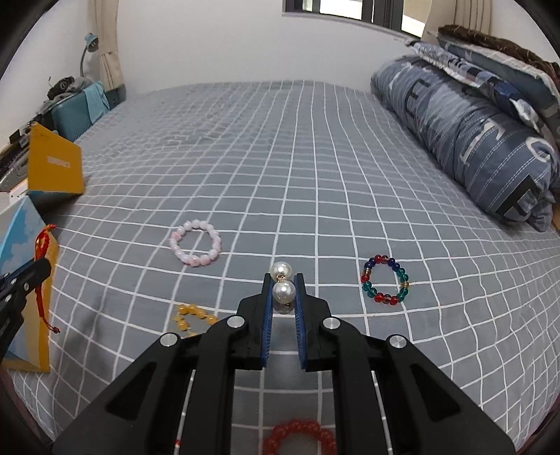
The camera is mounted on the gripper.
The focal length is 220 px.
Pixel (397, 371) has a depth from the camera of 5 centimetres.
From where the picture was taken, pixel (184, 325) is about 17 centimetres away.
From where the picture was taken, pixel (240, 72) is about 84 centimetres away.
